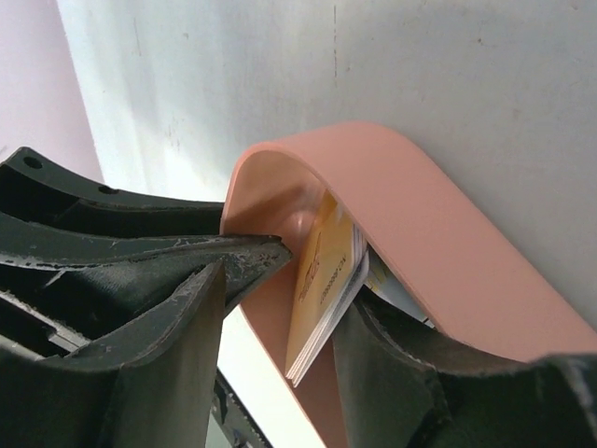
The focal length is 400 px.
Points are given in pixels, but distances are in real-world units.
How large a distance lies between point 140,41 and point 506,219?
273 mm

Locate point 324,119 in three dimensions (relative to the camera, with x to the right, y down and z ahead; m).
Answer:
(0.010, -0.041, 0.158)

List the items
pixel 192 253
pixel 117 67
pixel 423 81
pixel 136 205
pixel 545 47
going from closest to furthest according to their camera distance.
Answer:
1. pixel 545 47
2. pixel 423 81
3. pixel 192 253
4. pixel 136 205
5. pixel 117 67

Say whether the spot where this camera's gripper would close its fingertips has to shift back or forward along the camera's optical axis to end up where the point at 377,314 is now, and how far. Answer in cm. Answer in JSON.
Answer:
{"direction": "back", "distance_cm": 5.4}

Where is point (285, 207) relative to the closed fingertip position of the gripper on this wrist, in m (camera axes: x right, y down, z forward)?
(0.003, -0.024, 0.017)

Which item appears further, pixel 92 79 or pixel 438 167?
pixel 92 79

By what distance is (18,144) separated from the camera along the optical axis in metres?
0.532

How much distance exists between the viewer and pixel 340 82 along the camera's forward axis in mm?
144

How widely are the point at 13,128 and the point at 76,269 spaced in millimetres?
511

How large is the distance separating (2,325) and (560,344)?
174mm

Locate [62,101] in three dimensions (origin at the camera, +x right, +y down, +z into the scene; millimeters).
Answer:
(-327, -170, 540)

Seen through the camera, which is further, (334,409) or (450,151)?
(334,409)

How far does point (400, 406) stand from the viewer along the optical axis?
6.3cm

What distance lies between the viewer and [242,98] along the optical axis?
200mm

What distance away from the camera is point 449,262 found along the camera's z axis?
0.098 m

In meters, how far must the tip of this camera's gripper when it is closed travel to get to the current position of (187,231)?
0.056

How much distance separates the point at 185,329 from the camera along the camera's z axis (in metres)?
0.085

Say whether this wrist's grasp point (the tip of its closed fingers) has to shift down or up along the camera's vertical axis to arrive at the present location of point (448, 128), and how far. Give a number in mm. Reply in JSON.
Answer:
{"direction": "up", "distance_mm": 44}

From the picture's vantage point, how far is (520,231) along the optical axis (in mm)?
111

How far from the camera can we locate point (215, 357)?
0.122 metres

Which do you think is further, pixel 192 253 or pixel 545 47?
pixel 192 253

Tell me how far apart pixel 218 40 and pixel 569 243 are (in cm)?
17.4

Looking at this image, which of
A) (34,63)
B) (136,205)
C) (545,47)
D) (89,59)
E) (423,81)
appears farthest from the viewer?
(34,63)

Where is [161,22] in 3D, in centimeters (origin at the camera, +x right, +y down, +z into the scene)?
(-8.5, -12.4, 24.3)

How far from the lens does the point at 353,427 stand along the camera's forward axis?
102mm

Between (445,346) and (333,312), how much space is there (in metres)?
0.043

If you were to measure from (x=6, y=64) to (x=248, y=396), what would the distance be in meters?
0.487
